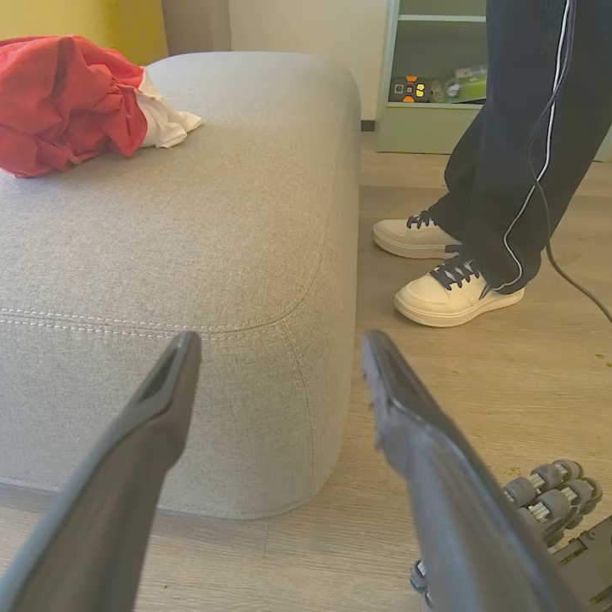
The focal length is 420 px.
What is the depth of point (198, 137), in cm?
50.2
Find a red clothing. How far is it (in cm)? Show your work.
Position in the image: (44, 109)
Endpoints: (42, 37), (52, 168)
Size in pixels = √((52 − 42)² + (168 − 37)²) = 131 px
True size ≈ 11.8 cm
Depth = focal length × true size ÷ size in pixels = 420 × 11.8 ÷ 131 = 37.8 cm
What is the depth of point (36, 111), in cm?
36.4
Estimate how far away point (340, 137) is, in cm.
61.7
